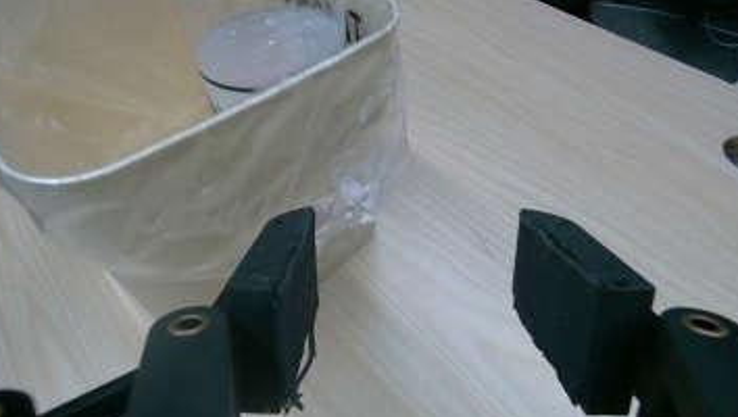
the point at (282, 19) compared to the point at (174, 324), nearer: the point at (174, 324)
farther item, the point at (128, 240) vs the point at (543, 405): the point at (543, 405)
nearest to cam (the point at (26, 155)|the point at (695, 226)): the point at (26, 155)
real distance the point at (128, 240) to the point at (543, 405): 203 mm
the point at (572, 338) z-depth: 76 mm
